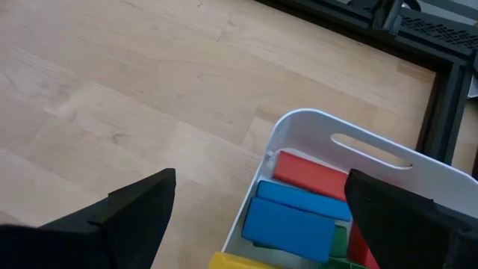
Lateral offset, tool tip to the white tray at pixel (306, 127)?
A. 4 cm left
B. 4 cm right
B. 4 cm right
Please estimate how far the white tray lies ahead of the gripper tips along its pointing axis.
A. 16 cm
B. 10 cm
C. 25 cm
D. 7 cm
D. 7 cm
